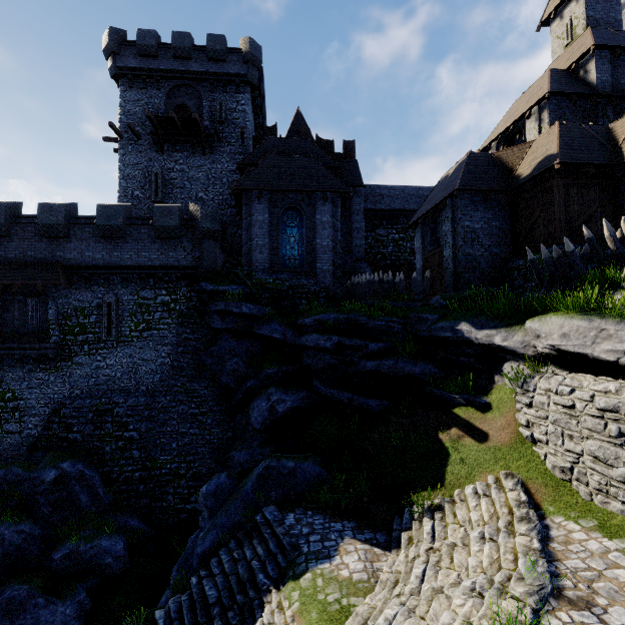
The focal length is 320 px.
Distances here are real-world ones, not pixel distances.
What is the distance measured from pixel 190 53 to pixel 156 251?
17.1 meters

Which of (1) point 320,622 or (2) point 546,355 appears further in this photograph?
(2) point 546,355

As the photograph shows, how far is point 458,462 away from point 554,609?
516cm

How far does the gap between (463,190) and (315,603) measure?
18.2 meters

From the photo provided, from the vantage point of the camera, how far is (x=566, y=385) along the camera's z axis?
8.20m

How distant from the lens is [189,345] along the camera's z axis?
18.6 m

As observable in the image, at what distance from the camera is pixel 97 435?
1759cm

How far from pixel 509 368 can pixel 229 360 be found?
13.1m

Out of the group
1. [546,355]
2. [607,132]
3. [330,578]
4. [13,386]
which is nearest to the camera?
[330,578]

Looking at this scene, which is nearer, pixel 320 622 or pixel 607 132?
pixel 320 622

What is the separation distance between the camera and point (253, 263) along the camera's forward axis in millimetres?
18923

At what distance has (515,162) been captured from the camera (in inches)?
712

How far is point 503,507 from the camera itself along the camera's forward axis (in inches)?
304

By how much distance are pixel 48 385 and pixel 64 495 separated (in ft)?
19.5

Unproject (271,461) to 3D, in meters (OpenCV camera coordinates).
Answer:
(-1.51, 5.52, 11.96)

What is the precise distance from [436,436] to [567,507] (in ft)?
13.5

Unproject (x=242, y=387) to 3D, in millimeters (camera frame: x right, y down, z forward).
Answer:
(-3695, 3937, 17008)

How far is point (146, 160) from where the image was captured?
24.3m

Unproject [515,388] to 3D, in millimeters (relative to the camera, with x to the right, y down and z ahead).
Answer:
(6323, 2351, 10028)

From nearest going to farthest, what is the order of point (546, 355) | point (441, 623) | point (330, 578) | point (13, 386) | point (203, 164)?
point (441, 623)
point (330, 578)
point (546, 355)
point (13, 386)
point (203, 164)

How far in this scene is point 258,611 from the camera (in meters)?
8.05

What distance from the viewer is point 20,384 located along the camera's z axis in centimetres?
1774

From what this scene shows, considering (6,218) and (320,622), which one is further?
(6,218)
